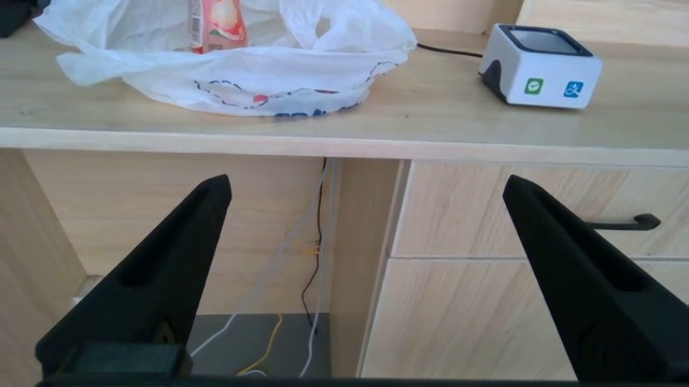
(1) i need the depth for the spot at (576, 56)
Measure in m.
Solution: Roughly 0.376m
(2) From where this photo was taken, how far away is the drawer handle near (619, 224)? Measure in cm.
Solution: Roughly 38.3cm
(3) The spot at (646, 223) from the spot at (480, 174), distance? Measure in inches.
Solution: Roughly 8.5in
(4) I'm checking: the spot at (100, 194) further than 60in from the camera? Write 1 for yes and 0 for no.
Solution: 0
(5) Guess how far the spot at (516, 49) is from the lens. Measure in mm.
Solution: Roughly 381mm
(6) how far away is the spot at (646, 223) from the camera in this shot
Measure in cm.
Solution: Roughly 38.9cm
